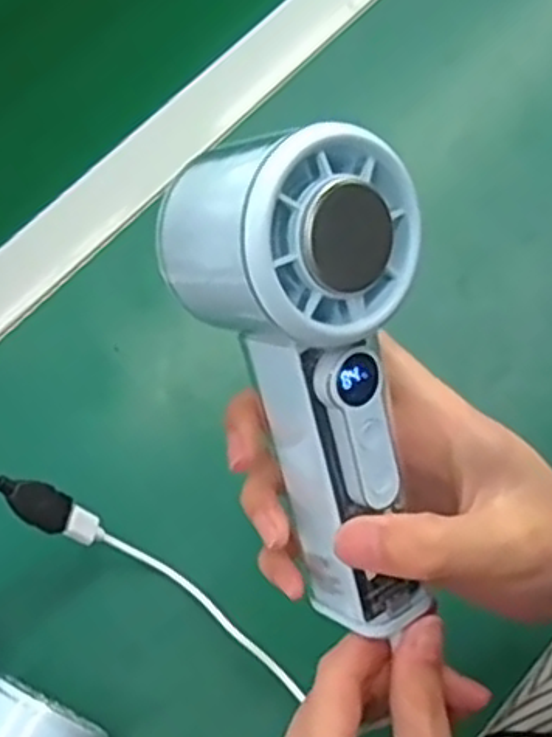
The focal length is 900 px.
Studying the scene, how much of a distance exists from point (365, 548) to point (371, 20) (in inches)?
15.51

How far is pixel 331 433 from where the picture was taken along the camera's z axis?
26.4cm

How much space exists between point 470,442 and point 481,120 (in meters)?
0.30

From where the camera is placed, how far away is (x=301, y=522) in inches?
11.41

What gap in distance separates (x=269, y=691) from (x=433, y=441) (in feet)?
0.55

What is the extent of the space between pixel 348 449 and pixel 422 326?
0.23m

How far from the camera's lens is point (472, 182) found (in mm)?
511

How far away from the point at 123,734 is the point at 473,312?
0.883ft

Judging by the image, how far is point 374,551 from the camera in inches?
10.21

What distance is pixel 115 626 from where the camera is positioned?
39.7 centimetres

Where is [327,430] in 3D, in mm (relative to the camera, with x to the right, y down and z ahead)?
(15, 18, 264)

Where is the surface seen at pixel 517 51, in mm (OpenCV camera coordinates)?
(141, -186, 547)

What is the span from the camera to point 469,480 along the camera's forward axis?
281 mm

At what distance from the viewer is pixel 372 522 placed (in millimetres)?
261

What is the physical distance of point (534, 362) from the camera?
1.554ft

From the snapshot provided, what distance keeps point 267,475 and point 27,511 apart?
14.2 centimetres

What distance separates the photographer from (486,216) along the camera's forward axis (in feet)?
1.63

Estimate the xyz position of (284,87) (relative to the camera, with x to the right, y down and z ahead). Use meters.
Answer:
(0.004, -0.167, 0.543)
